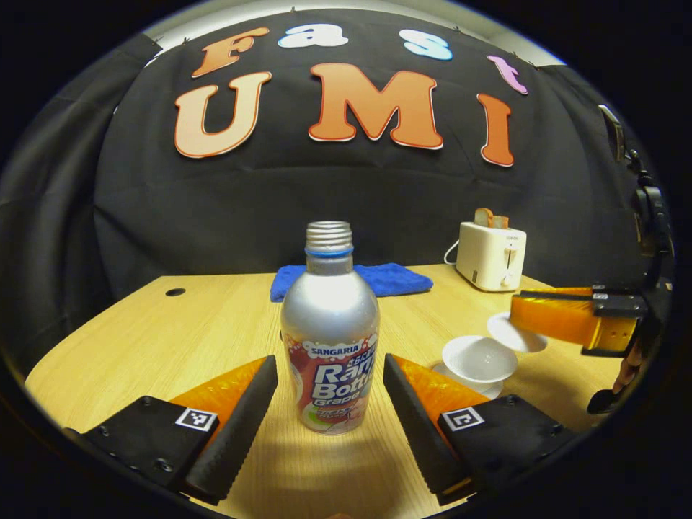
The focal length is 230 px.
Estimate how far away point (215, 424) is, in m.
0.061
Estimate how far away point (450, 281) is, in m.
0.541
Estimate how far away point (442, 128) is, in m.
0.466
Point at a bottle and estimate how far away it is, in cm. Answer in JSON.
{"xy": [329, 312], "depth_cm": 11.1}
